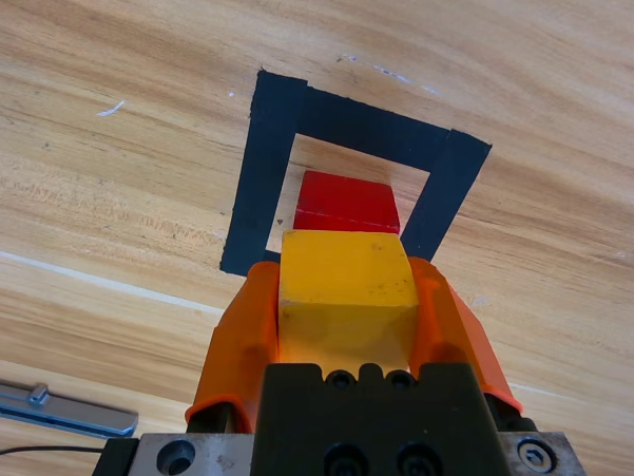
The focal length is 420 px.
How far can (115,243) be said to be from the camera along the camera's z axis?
0.705 feet

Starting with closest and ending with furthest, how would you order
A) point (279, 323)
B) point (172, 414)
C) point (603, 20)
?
1. point (279, 323)
2. point (603, 20)
3. point (172, 414)

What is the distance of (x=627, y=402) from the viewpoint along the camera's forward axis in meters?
0.251

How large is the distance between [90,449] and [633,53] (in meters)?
0.406

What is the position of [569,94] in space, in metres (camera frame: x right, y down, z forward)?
(0.101, -0.057, 0.164)

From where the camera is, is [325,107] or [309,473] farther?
[325,107]

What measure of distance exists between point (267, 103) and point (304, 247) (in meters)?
0.069

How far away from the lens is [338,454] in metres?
0.069

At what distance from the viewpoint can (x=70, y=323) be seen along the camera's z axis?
0.246 metres

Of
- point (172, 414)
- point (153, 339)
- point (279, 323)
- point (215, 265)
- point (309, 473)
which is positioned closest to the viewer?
point (309, 473)

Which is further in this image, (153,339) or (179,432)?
(179,432)

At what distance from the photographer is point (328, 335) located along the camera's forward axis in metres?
0.130

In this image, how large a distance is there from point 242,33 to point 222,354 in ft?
0.403

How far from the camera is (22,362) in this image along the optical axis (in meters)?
0.267

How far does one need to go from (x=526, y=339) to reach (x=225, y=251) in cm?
17.5

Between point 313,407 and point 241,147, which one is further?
point 241,147

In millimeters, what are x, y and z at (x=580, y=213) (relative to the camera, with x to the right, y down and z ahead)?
(123, -11, 189)

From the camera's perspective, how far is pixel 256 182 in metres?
0.192

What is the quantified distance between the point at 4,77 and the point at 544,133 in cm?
22.8

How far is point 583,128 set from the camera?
0.557ft

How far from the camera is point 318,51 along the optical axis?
0.163 meters

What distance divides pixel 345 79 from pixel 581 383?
228 millimetres

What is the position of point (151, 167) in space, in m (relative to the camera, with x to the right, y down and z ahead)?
(-0.076, -0.032, 0.192)
